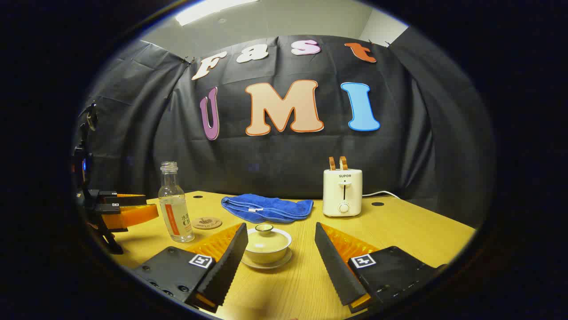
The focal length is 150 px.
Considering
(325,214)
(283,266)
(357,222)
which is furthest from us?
(325,214)

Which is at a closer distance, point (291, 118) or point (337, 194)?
point (337, 194)

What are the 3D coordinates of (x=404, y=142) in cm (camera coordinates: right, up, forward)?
(63.4, 12.9, 55.1)

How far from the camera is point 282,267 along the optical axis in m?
0.189

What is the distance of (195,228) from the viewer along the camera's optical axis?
0.309 m

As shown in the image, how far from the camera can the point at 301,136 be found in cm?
69.3

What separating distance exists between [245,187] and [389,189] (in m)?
0.796

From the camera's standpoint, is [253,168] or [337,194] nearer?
[337,194]

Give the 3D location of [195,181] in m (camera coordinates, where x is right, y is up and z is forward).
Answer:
(-0.592, -0.134, 0.802)

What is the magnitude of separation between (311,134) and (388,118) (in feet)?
1.459

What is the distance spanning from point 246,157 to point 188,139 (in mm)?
452

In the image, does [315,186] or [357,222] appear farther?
[315,186]

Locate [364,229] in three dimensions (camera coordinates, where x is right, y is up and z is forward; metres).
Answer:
(0.218, -0.206, 0.311)

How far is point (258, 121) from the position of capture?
717 millimetres

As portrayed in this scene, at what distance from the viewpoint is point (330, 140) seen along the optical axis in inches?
26.38

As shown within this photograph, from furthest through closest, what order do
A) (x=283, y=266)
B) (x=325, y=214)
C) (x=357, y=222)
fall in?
(x=325, y=214), (x=357, y=222), (x=283, y=266)

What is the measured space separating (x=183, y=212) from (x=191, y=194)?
60.2 cm

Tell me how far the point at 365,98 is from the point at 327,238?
808 mm

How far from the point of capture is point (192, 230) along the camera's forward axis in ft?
0.845

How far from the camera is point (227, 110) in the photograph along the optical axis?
29.48 inches

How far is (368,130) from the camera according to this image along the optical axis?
0.619 m

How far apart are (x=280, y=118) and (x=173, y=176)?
0.587 m

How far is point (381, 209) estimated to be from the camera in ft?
1.453
